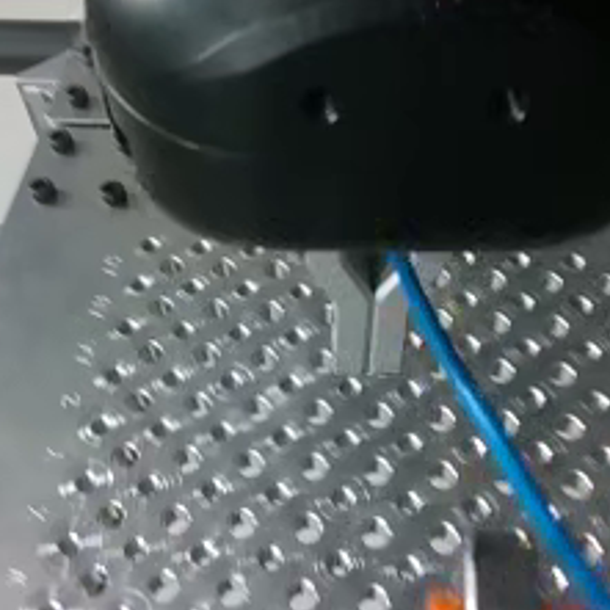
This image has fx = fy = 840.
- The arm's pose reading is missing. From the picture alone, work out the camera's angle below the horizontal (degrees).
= 51
